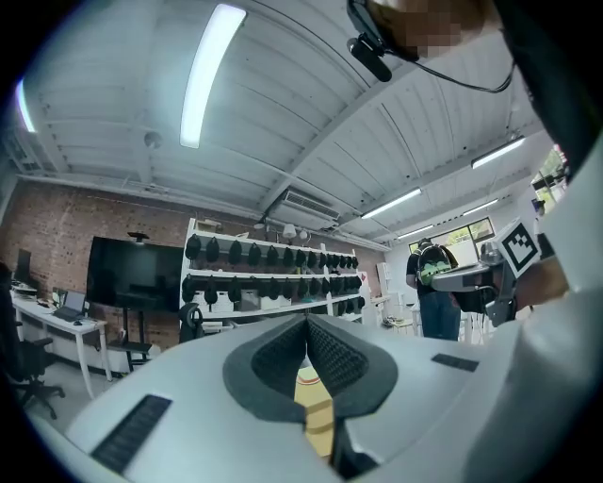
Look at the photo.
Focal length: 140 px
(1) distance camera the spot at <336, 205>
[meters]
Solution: ~2.976 m
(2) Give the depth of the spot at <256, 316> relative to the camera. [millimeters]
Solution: ~1766 mm
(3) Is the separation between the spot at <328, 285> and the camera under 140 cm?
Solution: no
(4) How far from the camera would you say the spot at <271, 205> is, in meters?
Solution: ~2.600 m
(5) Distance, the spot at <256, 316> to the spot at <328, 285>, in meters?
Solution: ~1.174 m
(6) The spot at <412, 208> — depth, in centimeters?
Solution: ~313.0 cm
